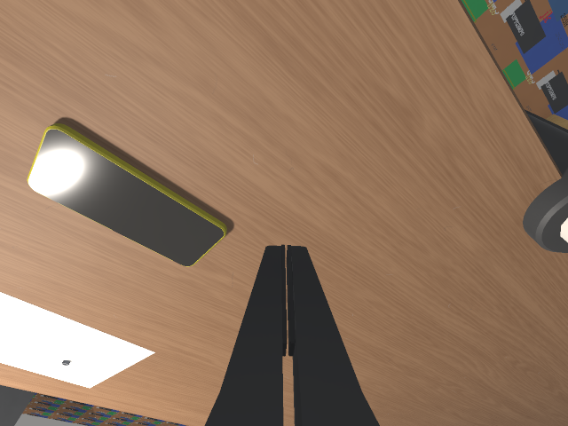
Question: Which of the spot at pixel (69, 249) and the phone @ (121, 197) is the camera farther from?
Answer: the spot at pixel (69, 249)

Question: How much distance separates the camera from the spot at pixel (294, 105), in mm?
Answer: 194 millimetres

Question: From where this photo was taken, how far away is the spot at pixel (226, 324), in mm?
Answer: 385 millimetres

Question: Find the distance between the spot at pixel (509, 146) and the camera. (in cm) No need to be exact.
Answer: 21 centimetres

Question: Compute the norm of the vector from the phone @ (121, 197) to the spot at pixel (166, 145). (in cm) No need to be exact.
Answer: 7 centimetres

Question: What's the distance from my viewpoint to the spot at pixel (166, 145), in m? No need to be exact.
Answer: 0.21 metres

